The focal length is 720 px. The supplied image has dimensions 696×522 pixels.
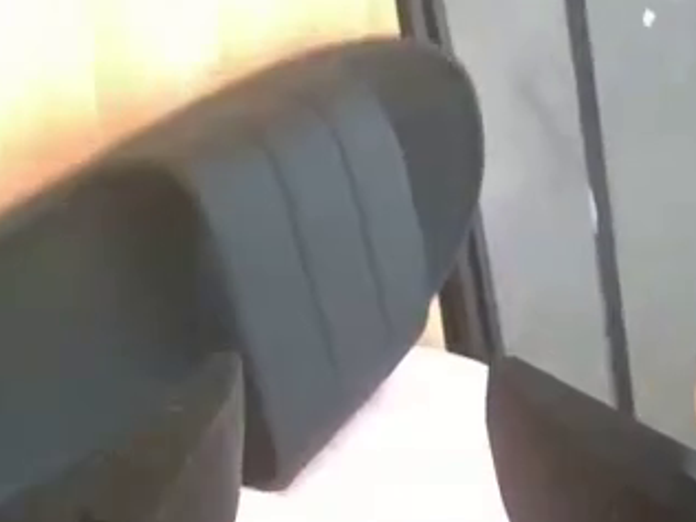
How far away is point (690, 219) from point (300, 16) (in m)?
2.04

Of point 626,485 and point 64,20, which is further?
point 64,20

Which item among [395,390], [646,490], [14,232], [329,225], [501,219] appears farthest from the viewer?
[501,219]

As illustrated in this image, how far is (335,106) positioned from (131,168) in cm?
5.2

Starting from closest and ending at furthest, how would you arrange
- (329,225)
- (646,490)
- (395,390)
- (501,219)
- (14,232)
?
(646,490)
(14,232)
(329,225)
(395,390)
(501,219)

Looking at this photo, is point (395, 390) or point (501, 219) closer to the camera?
point (395, 390)

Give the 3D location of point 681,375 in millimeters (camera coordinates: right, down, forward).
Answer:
(966, 334, 2130)

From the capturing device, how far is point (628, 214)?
6.091 feet

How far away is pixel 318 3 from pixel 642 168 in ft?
5.92

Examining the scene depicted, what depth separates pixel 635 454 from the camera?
0.07m

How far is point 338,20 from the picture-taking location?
229mm

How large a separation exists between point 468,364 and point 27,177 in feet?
0.49

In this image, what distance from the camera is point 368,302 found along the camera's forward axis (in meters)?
0.18

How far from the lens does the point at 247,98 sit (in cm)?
18.5

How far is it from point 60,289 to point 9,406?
0.03 metres

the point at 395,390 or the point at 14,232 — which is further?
the point at 395,390

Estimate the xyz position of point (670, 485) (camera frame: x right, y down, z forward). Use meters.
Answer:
(0.030, 0.021, 0.069)

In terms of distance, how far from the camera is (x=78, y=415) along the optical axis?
17.0cm

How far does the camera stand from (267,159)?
0.17m

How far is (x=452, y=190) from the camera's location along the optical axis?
0.726 ft

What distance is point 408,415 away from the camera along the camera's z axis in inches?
8.32

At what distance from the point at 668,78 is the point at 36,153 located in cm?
195.6

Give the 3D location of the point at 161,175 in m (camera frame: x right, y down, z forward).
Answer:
(-0.044, -0.020, 0.165)
